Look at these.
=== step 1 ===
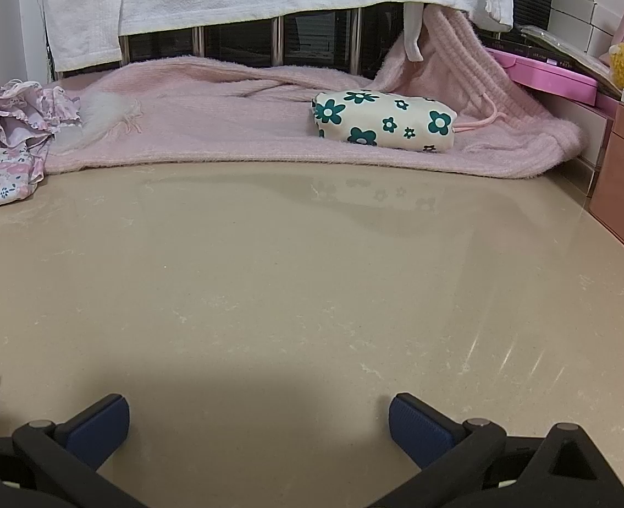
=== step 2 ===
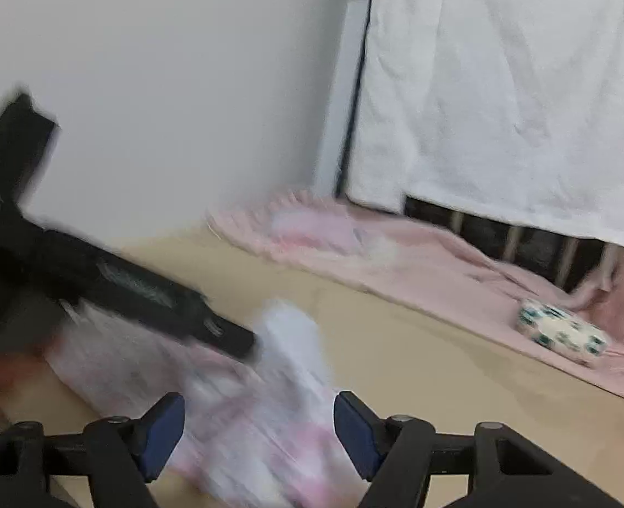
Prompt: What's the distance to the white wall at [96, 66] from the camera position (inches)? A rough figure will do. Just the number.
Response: 17

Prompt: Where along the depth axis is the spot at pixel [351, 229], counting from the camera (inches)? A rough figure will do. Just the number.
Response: 24

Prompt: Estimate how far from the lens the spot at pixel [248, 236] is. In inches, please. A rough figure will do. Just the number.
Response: 22

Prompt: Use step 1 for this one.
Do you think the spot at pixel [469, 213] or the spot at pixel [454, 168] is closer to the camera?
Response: spot at pixel [469, 213]

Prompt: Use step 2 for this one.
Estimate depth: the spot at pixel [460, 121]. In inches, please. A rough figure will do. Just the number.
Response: 29

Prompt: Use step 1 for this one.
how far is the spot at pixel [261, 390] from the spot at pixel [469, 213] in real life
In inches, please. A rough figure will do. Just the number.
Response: 10

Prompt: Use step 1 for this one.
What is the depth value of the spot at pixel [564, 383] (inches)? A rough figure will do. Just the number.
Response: 7

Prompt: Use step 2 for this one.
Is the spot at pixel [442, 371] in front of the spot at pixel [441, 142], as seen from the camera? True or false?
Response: true

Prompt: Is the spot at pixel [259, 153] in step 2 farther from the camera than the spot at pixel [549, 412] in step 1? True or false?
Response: true

